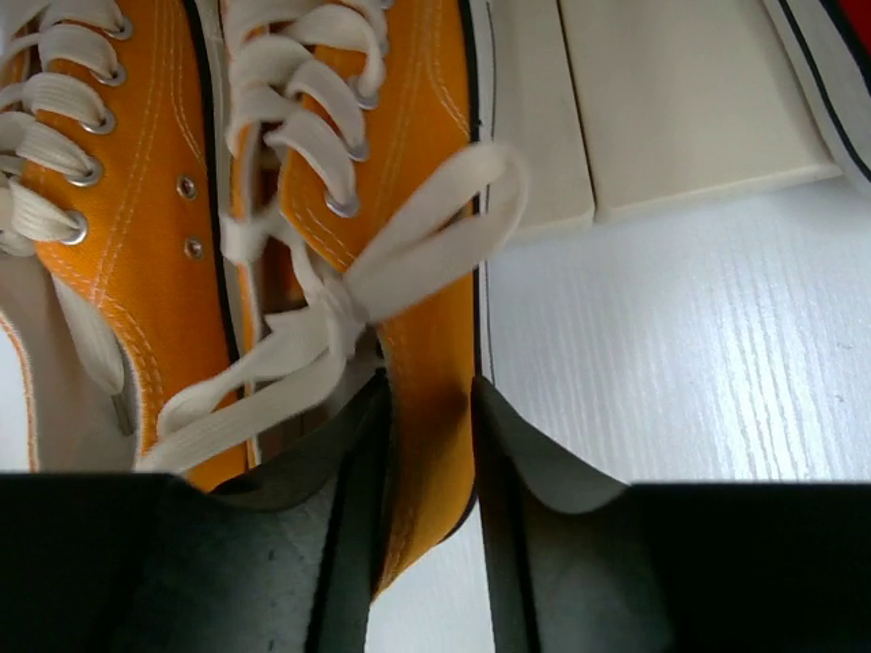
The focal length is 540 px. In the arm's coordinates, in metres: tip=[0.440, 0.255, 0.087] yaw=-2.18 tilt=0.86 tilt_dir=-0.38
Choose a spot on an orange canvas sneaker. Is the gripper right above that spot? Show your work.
Orange canvas sneaker: pixel (113, 159)
Spot straight below the gripper: (427, 390)
Offset right in the picture ~ -0.083 m
Offset up in the picture ~ 0.063 m
Picture right, in the arm's axes = (cos(yaw), sin(yaw)) = (cos(-2.18), sin(-2.18)) = (-0.572, -0.820)
Picture up, in the arm's axes = (-sin(yaw), cos(yaw)) = (0.820, -0.572)
Move = offset right * picture right + offset up * picture up = -0.083 * (-0.572, -0.820) + 0.063 * (0.820, -0.572) = (0.099, 0.032) m
Goal = tip + move = (0.440, 0.255) + (0.099, 0.032) = (0.539, 0.287) m
Distance to move = sqrt(0.099**2 + 0.032**2) = 0.104 m
Lined up (within 0.02 m)? 0.104 >= 0.02, so no
